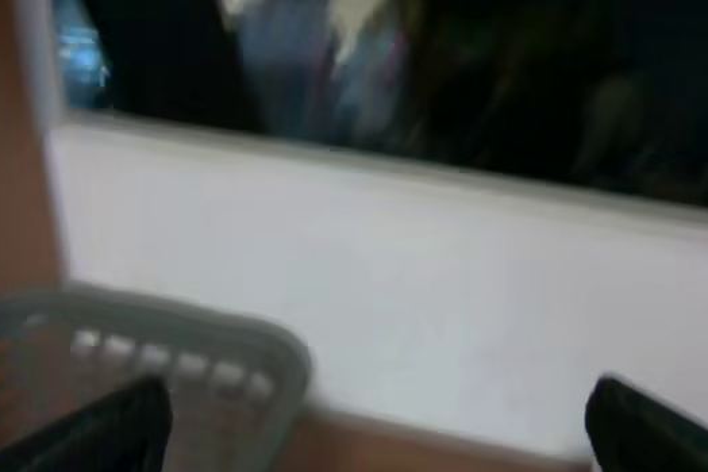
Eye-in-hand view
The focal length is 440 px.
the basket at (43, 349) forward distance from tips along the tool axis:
24 centimetres
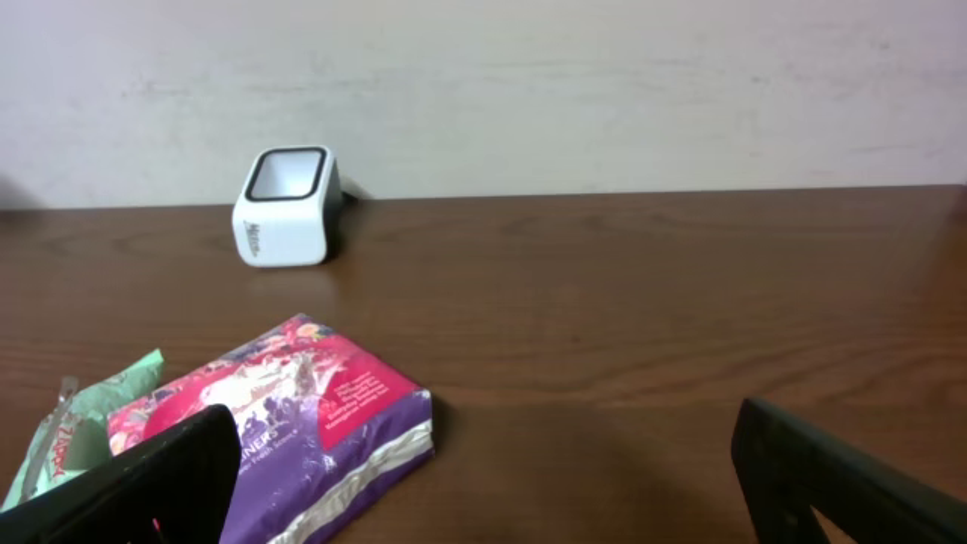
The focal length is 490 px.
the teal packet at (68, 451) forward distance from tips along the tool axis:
11 centimetres
